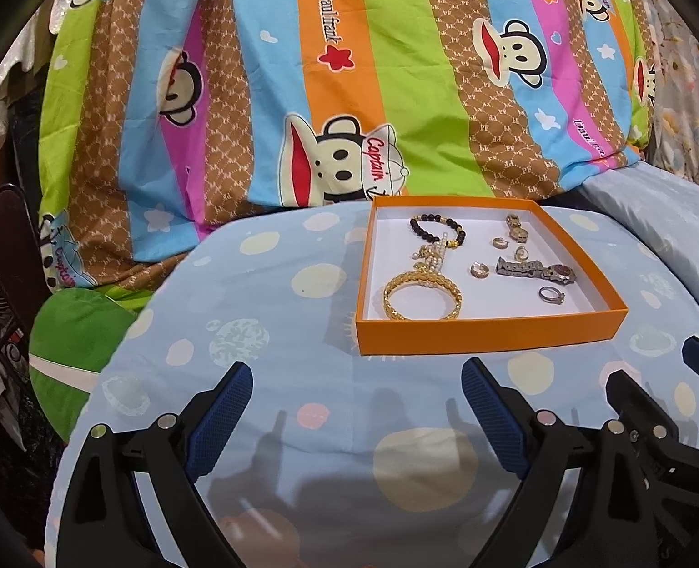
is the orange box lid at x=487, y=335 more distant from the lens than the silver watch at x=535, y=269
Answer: No
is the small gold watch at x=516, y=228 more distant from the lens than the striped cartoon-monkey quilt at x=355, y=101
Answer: No
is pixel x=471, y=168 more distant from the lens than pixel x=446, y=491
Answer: Yes
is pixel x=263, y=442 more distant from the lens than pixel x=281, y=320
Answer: No
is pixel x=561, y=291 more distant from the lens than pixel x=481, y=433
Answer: Yes
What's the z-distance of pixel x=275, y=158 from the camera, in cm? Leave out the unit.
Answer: 43
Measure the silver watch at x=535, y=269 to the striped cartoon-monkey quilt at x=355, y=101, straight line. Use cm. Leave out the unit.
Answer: 39
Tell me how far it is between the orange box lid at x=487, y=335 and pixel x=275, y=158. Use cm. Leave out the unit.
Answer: 43
